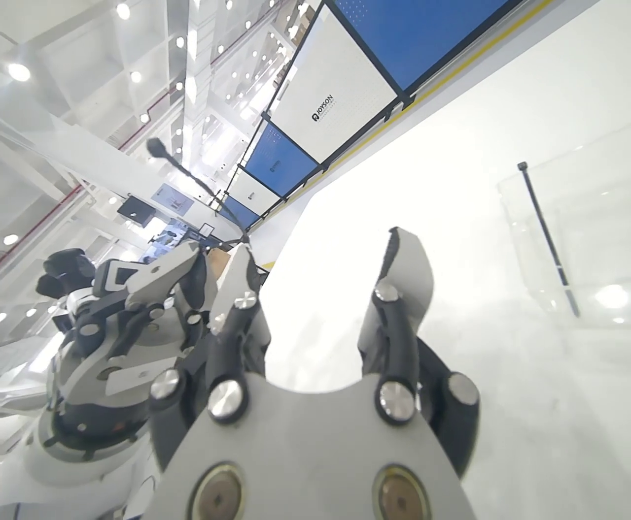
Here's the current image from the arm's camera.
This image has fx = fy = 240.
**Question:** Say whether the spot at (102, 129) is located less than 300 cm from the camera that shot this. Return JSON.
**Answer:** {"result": false}

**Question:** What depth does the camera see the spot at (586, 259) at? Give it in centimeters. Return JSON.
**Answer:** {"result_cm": 13.6}

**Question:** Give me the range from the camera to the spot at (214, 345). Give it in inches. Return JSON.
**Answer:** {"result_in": 2.9}

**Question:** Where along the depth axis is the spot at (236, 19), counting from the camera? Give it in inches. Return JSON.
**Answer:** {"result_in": 198.4}

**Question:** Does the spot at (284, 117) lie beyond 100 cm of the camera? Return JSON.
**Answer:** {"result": true}

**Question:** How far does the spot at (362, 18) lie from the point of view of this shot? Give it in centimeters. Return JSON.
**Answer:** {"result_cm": 173.5}

